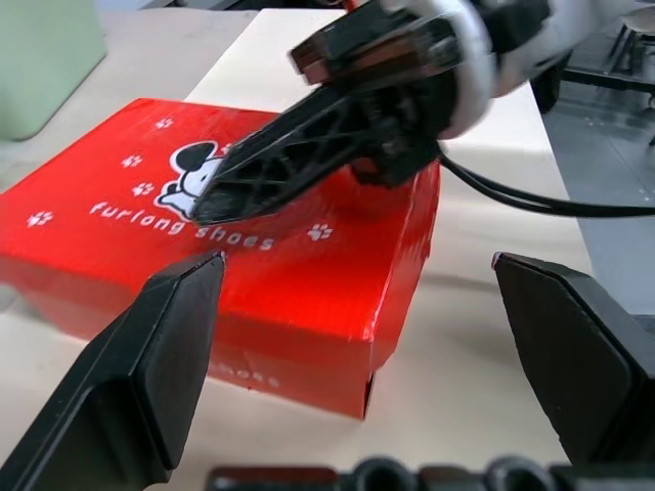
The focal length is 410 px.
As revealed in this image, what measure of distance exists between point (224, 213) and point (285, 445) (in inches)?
4.77

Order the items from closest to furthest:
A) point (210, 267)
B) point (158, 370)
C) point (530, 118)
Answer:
point (158, 370) → point (210, 267) → point (530, 118)

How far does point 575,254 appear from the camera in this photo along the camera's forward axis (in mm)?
267

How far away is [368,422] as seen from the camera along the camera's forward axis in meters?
0.206

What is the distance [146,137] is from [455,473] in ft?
0.848

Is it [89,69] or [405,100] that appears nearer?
[405,100]

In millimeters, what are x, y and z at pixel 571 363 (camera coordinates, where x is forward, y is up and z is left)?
(72, -21, -44)

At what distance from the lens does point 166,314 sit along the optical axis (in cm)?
6.9

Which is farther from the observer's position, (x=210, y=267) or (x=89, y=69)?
(x=89, y=69)

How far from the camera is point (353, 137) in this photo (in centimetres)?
14.5

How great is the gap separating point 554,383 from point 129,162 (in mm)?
237

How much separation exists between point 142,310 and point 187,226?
0.129 meters

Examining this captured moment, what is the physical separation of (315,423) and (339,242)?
3.87 inches

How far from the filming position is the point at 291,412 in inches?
8.30

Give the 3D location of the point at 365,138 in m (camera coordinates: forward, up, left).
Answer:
(0.146, 0.039, -0.014)

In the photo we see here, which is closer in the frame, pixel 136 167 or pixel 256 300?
pixel 256 300

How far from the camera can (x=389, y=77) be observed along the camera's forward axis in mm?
133

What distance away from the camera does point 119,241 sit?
18.9cm

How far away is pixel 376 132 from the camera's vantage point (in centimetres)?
14.6

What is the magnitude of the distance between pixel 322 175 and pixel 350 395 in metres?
0.101

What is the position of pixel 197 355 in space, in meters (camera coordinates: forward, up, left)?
(0.080, -0.022, 0.026)

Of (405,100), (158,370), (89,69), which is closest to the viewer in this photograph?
(158,370)

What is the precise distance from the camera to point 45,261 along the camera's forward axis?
7.19 inches
